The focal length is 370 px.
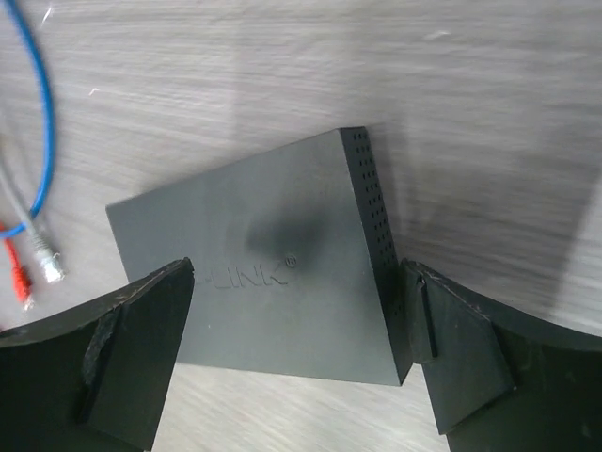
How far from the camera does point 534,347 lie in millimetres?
66

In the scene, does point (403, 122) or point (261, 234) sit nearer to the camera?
point (403, 122)

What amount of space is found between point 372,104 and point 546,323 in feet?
0.314

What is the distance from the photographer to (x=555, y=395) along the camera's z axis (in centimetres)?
6.1

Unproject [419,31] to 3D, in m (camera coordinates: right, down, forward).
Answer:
(0.041, -0.068, 0.129)

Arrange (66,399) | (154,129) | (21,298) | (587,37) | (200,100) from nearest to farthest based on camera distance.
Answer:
1. (66,399)
2. (587,37)
3. (200,100)
4. (154,129)
5. (21,298)

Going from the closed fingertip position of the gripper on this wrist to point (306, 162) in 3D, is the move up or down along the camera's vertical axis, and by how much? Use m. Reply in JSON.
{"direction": "up", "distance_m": 0.042}

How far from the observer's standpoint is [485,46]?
0.120 metres

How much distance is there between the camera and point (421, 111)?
0.442 feet

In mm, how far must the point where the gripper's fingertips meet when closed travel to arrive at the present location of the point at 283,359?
49

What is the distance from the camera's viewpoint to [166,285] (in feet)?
0.404

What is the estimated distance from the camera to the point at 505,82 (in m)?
0.119

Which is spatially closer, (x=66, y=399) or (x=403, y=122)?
(x=66, y=399)

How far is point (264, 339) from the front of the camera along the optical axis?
17.4cm

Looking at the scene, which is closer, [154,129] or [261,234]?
[261,234]

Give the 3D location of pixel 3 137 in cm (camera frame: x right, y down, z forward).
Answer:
(-26.2, -7.7, 31.9)

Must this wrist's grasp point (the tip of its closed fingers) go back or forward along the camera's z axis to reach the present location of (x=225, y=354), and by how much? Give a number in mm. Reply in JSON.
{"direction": "forward", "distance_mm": 41}

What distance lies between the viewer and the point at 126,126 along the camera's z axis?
0.741ft

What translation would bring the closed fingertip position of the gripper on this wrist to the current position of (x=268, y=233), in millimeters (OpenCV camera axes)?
(-12, -15, 9)

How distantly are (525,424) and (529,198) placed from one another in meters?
0.079

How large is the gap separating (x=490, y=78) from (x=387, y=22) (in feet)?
0.139

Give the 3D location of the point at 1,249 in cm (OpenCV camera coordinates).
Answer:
(-31.6, 2.5, 38.2)

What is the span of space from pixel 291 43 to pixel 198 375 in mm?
212

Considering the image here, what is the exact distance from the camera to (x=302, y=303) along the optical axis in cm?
15.8

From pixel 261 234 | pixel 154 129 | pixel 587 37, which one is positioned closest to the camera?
pixel 587 37

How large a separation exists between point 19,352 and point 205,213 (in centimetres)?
11.8

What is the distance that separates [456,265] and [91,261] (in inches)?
10.59
